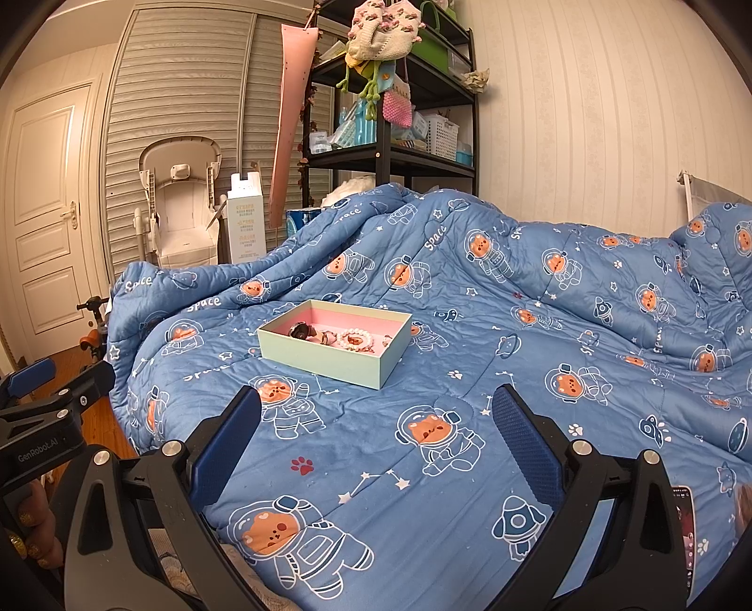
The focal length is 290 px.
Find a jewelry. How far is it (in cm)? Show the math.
Pixel: (356, 340)
Edges: (338, 340), (372, 340)
Apparent size = 372 - 338 = 34 px
Actual size ~ 5.8 cm
Distance from the camera = focal length * actual size / apparent size = 290 * 5.8 / 34 = 49.5 cm
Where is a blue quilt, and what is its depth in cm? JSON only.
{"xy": [393, 497], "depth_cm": 20.5}
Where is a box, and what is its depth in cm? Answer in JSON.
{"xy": [369, 370], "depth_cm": 34.8}
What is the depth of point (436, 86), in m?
1.10
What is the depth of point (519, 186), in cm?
127.4
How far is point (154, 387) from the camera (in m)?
0.31
